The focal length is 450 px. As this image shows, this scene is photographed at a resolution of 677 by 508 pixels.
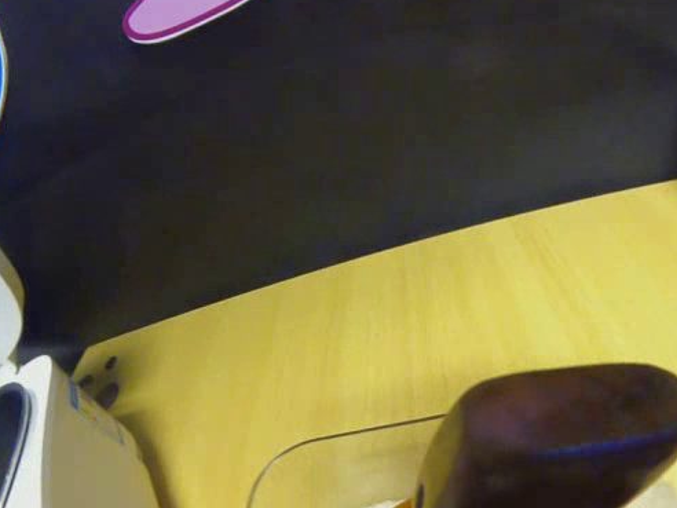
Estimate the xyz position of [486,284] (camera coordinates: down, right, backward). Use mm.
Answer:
(31, 139, -402)

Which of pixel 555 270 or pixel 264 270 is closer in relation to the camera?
pixel 555 270

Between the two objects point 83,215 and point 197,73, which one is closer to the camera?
point 197,73

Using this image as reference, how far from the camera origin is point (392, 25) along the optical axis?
1.007ft

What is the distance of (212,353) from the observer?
48.3 centimetres

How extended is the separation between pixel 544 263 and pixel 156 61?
1.335 feet

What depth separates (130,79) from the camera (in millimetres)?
312

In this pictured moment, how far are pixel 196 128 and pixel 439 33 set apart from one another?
0.22 metres

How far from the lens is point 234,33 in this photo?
0.30 meters

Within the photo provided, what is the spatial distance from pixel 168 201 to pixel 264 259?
5.38 inches

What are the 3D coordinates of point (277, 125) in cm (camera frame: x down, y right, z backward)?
(-12.6, -5.8, -37.3)

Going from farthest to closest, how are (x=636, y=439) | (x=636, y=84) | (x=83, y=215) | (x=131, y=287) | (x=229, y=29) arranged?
(x=131, y=287) > (x=83, y=215) > (x=636, y=84) > (x=229, y=29) > (x=636, y=439)

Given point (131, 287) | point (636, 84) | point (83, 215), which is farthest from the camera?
point (131, 287)

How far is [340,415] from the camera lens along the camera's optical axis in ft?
1.10

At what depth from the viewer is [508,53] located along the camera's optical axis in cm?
32.8

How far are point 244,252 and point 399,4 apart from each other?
12.73 inches

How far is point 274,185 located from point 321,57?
147mm

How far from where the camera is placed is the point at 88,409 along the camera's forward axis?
299 mm

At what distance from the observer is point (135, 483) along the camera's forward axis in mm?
278

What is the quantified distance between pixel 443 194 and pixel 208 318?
0.33 metres

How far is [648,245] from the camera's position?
1.172 feet

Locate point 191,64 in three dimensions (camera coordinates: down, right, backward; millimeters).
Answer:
(-172, -126, -313)

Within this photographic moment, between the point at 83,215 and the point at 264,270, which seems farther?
the point at 264,270
